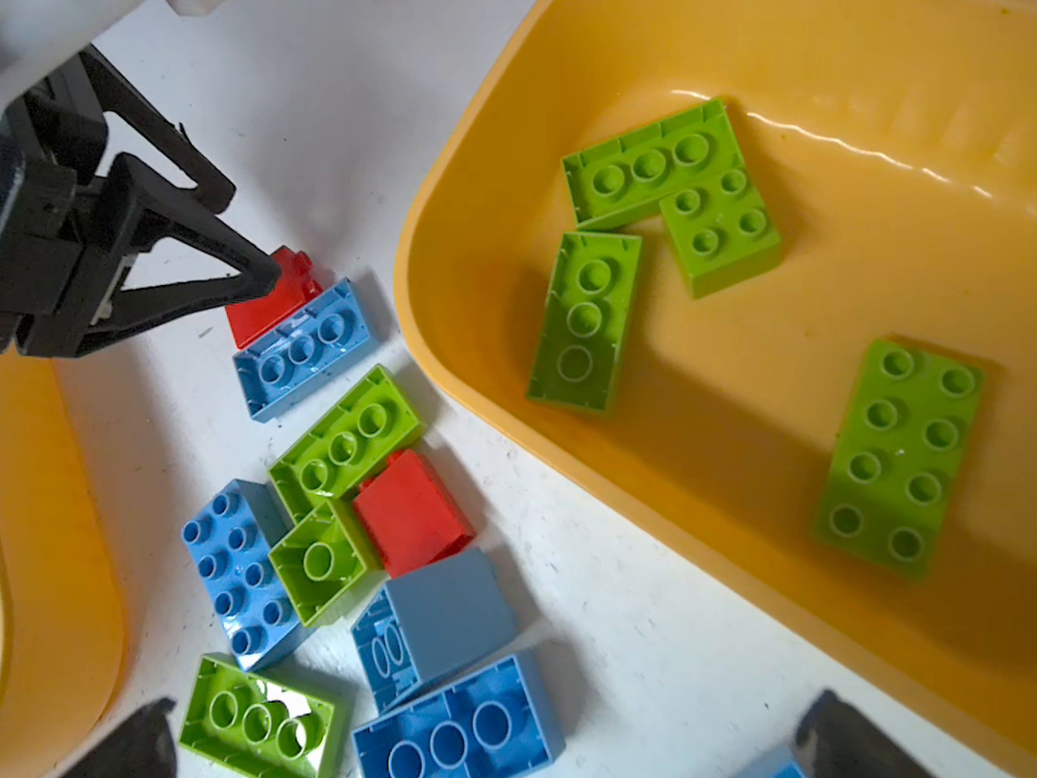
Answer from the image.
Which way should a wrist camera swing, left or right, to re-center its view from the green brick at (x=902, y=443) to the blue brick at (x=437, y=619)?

left

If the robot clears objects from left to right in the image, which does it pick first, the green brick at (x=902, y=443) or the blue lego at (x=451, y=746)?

the blue lego

